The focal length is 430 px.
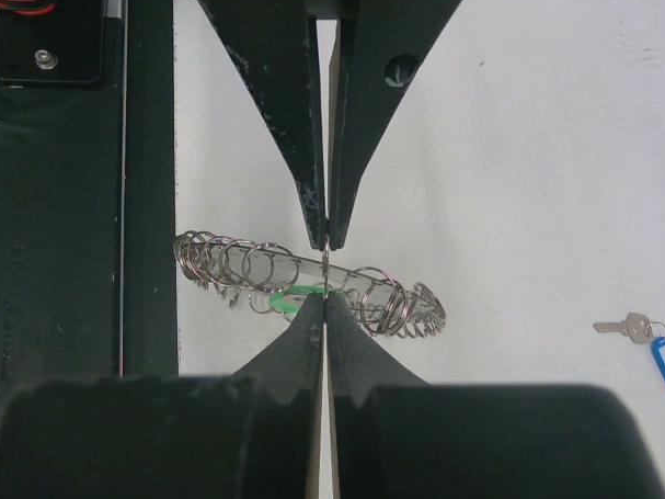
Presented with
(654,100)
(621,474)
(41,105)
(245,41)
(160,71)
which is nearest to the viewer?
(621,474)

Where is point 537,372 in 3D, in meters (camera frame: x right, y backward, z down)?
(0.154, -0.320, 0.092)

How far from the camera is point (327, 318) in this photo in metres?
0.119

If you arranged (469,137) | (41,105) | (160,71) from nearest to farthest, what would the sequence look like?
(41,105)
(160,71)
(469,137)

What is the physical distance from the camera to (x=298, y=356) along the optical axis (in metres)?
0.090

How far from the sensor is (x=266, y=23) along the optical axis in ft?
0.275

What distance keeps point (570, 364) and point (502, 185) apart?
0.498 ft

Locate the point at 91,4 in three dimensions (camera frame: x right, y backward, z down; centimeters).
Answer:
(-18.1, -31.8, -18.4)

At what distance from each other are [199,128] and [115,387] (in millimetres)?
314

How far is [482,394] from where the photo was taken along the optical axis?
0.033 m

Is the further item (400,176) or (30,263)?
(400,176)

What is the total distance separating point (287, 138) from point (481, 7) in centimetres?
39.8

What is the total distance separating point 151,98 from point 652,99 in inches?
18.59

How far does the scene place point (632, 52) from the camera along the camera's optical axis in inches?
17.49

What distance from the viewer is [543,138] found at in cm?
38.5

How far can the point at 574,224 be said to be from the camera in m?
0.366

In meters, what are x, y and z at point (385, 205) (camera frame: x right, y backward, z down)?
(0.041, -0.333, -0.034)

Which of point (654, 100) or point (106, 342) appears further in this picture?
point (654, 100)

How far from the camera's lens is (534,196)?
0.365m

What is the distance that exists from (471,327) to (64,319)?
278 mm

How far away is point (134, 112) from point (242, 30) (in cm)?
27.0

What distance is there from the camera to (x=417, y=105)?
0.366 metres

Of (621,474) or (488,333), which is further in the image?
(488,333)
